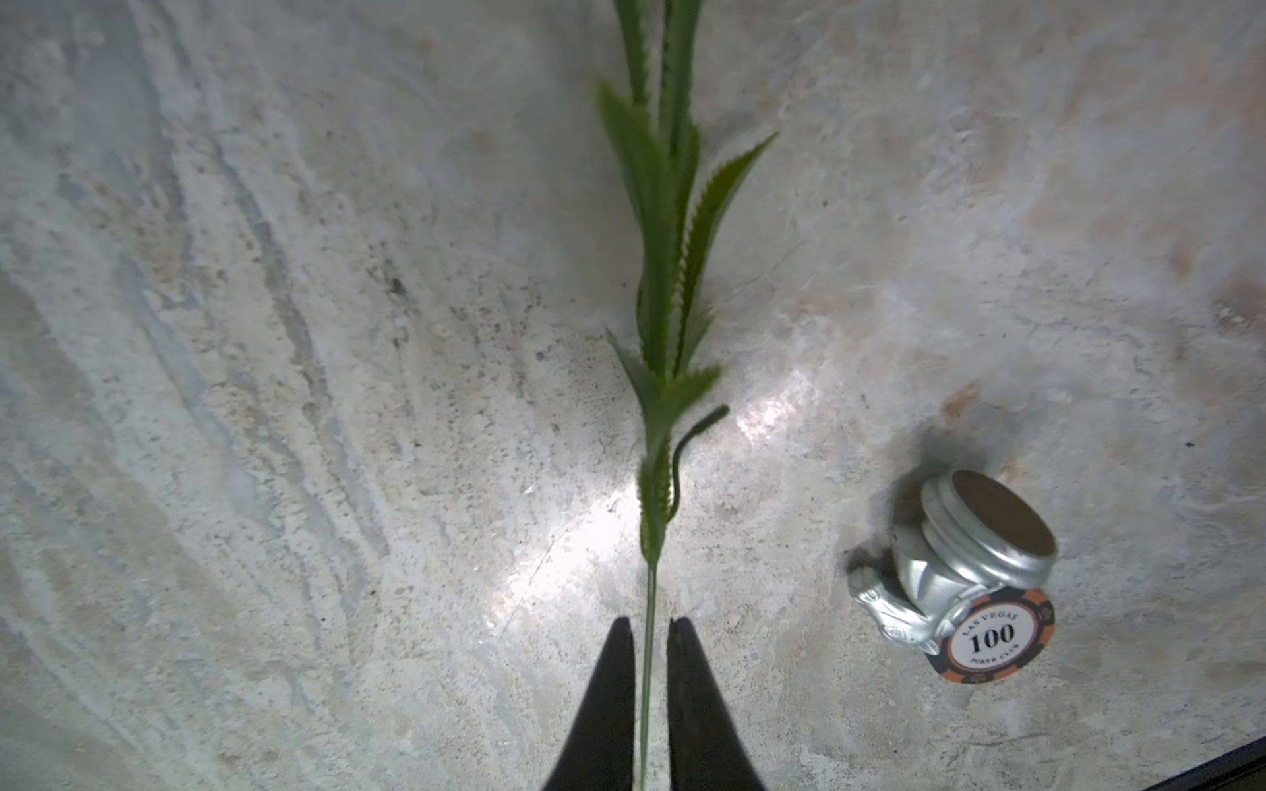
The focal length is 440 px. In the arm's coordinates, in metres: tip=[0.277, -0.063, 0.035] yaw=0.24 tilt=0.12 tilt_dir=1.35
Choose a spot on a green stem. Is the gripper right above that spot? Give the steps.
Green stem: pixel (648, 638)
Where the gripper would land: (641, 544)
Error right in the image ≈ 0.002 m
Error up in the image ≈ -0.033 m
Image right, in the arm's axes = (cos(yaw), sin(yaw)) = (cos(0.24), sin(0.24)) = (0.971, 0.238)
Image up, in the arm's axes = (-sin(yaw), cos(yaw)) = (-0.238, 0.971)
Move = error right · image right + error up · image up = 0.002 · (0.971, 0.238) + (-0.033) · (-0.238, 0.971) = (0.010, -0.032) m
New position = tip + move = (0.277, -0.063) + (0.010, -0.032) = (0.287, -0.095) m
Distance to move = √(0.010² + (-0.032)²) = 0.034 m
Lined up (within 0.02 m)? 0.034 ≥ 0.02, so no
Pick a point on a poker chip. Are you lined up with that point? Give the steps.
Poker chip: pixel (1004, 633)
Where the gripper would land: (641, 544)
Error right in the image ≈ 0.117 m
Error up in the image ≈ -0.037 m
Image right, in the arm's axes = (cos(yaw), sin(yaw)) = (cos(0.24), sin(0.24)) = (0.971, 0.238)
Image up, in the arm's axes = (-sin(yaw), cos(yaw)) = (-0.238, 0.971)
Move = error right · image right + error up · image up = 0.117 · (0.971, 0.238) + (-0.037) · (-0.238, 0.971) = (0.122, -0.008) m
New position = tip + move = (0.277, -0.063) + (0.122, -0.008) = (0.399, -0.071) m
Distance to move = √(0.122² + (-0.008)²) = 0.122 m
Lined up (within 0.02 m)? 0.122 ≥ 0.02, so no
